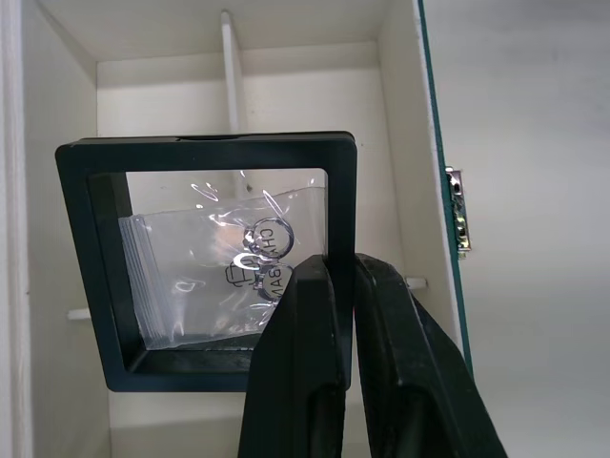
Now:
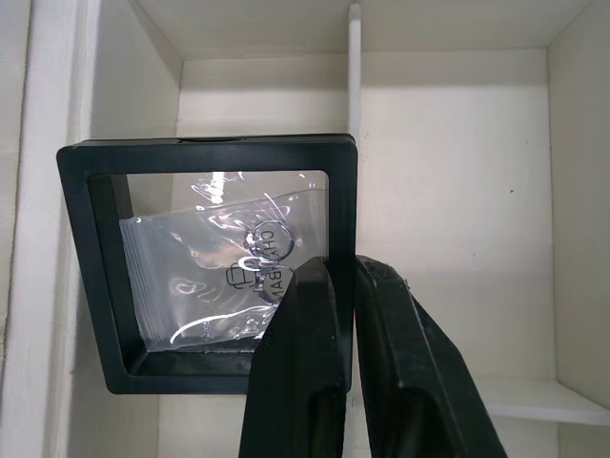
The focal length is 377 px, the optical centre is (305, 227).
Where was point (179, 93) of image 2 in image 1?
[96, 92]
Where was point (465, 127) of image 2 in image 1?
[323, 105]
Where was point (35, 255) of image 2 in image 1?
out of view
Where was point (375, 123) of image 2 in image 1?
[255, 106]
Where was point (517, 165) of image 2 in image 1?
[362, 130]
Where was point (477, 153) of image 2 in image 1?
[333, 123]
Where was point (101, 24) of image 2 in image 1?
[23, 34]
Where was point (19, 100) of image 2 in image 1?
out of view
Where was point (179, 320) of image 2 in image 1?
moved
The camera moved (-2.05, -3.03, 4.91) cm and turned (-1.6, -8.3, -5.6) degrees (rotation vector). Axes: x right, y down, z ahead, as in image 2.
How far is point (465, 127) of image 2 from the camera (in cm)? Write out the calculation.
Match in image 1: (323, 105)
Lens distortion: small
Without the rotation = (323, 105) rotated by (1.6, 8.3, 5.6) degrees = (392, 96)
Disparity in x = 392 - 465 = -73 px
Pixels from centre = 392 - 305 = 87 px
Depth = (focal length × move right - pixels from centre × move ahead) / disparity = (377 × (-2.05) - 87 × 4.91) / (-73) = (-772.85 - 427.17) / (-73) = -1200.02 / (-73) = 16.4 cm
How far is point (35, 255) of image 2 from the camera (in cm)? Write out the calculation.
Match in image 1: out of view, so can't triangulate
Depth by eye ≈ 11.0 cm
